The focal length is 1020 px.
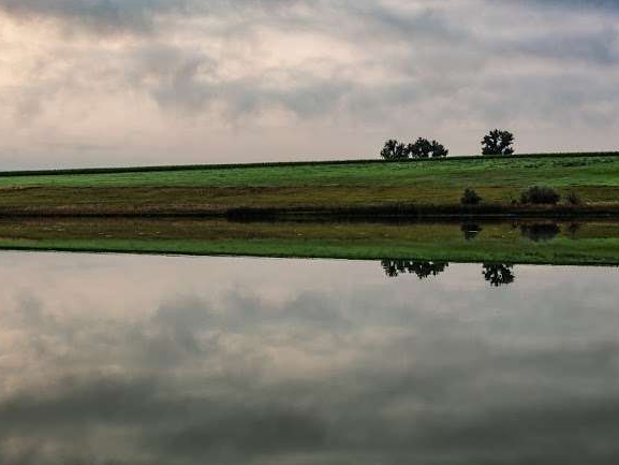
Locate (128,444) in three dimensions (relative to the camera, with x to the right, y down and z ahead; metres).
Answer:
(-1.87, 2.20, 10.85)

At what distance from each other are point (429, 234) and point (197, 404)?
4286 cm

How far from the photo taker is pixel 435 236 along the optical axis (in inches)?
2051

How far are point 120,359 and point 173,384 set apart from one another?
247 cm

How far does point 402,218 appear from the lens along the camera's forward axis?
7705 cm

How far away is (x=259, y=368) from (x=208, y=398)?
2.02 meters

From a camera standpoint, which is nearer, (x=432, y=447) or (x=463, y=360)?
(x=432, y=447)

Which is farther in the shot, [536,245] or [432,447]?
[536,245]

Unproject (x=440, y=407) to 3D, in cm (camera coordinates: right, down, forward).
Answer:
(153, 205, 1187)

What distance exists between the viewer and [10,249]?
48867 mm

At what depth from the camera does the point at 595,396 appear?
1207 cm

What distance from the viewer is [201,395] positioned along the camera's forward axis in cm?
1302

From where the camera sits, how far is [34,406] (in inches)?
509

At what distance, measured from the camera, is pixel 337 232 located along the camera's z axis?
194 ft

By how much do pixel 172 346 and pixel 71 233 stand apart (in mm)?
48228

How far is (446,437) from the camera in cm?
1053

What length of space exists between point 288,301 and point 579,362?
10.2m

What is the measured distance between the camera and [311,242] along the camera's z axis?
49.3m

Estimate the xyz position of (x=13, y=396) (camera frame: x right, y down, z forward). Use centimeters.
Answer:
(-381, 212, 1361)

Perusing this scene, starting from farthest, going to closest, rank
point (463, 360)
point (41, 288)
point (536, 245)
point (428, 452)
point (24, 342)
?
point (536, 245) → point (41, 288) → point (24, 342) → point (463, 360) → point (428, 452)

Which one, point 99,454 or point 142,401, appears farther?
point 142,401

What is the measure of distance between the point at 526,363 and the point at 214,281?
51.5ft

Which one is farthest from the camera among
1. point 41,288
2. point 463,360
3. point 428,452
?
point 41,288
